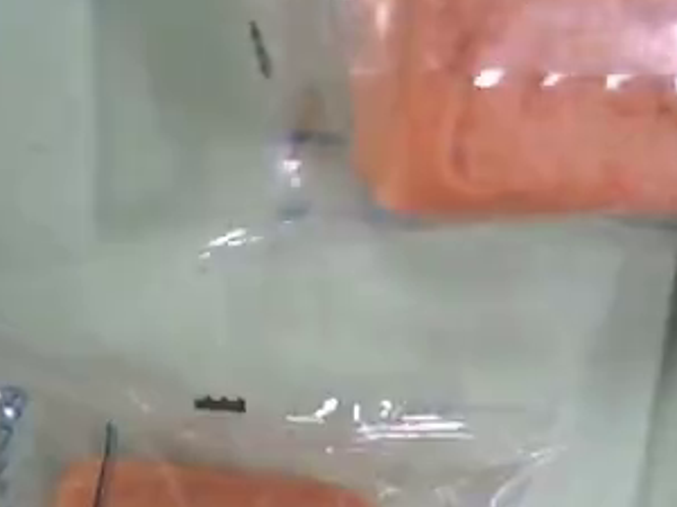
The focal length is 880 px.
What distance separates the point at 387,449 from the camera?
0.194 m

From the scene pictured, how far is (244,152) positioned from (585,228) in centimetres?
7.5

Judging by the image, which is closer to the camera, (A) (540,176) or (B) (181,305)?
(A) (540,176)

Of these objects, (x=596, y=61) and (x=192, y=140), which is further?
(x=192, y=140)

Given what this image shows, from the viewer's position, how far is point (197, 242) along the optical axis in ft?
0.589

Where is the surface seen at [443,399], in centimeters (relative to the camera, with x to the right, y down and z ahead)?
(2.4, 3.3, 19.5)

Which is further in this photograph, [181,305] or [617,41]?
[181,305]

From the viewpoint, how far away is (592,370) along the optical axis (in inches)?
7.82

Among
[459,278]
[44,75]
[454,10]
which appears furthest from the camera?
[459,278]

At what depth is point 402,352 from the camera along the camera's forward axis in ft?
0.626

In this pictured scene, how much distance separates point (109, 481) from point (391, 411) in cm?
7.4

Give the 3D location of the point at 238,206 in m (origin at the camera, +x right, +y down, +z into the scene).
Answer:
(-0.020, -0.009, 0.179)

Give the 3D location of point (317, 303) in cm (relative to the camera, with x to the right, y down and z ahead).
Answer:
(-0.5, 1.1, 18.6)

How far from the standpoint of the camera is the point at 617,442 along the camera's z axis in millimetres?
203

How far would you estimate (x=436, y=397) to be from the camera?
19.4 cm

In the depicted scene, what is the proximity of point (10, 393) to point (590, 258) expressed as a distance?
12.7 centimetres

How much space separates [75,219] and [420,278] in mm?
72

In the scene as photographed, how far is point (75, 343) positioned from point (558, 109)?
10.5cm

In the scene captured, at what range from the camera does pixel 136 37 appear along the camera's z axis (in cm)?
17.0

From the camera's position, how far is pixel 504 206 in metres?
0.150

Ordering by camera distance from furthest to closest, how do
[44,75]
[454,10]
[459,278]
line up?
[459,278]
[44,75]
[454,10]

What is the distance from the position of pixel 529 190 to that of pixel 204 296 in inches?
2.79

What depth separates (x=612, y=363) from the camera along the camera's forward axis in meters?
0.199
